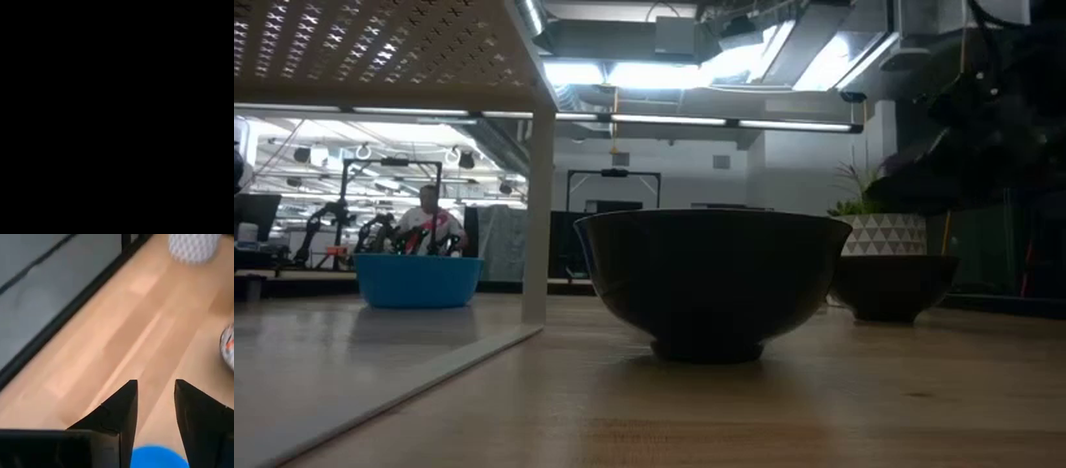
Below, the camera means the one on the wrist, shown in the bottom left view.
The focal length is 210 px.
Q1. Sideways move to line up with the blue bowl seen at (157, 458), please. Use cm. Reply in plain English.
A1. About 2.0 centimetres right.

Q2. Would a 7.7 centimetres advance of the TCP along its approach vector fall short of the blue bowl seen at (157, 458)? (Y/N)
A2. Y

